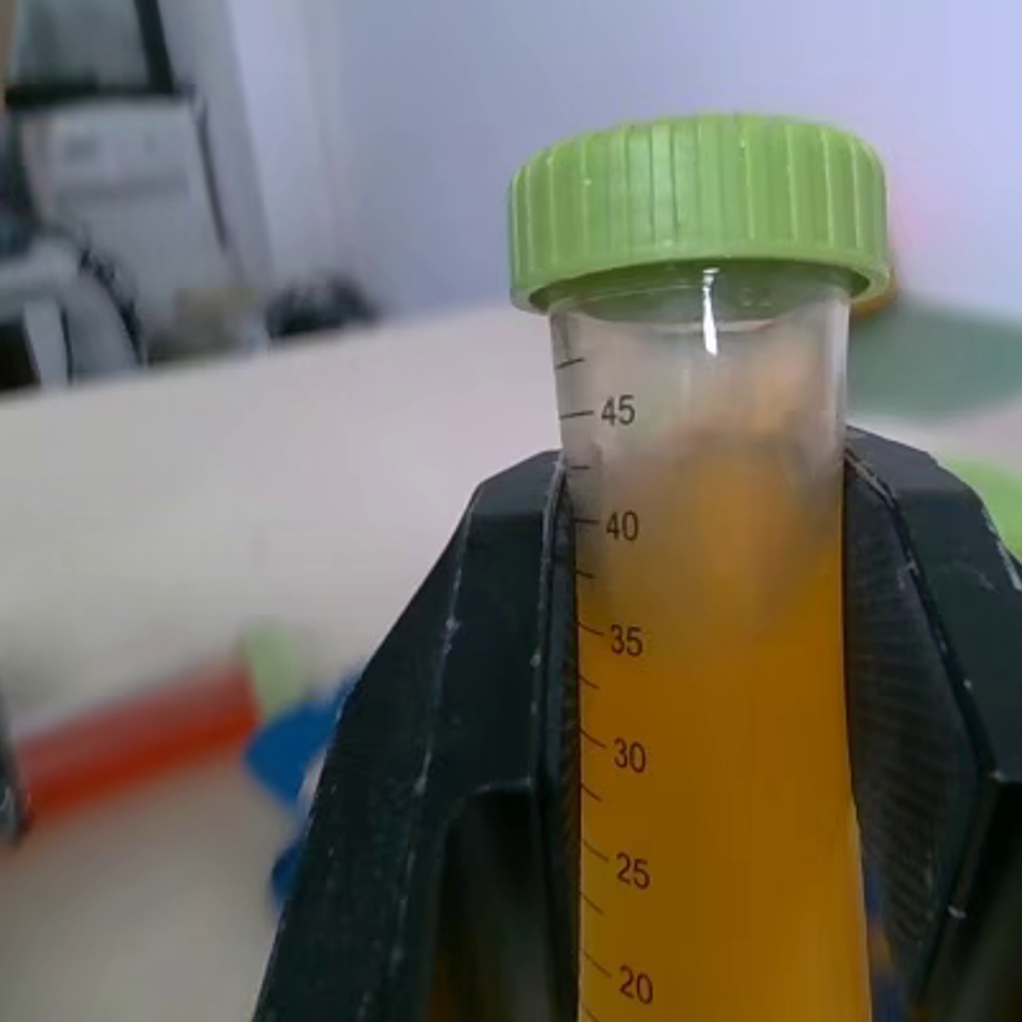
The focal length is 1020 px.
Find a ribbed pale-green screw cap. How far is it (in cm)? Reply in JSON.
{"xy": [722, 187], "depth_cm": 7.6}
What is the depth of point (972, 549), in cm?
7.3
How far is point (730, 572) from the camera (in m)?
0.08
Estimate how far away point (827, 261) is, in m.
0.08
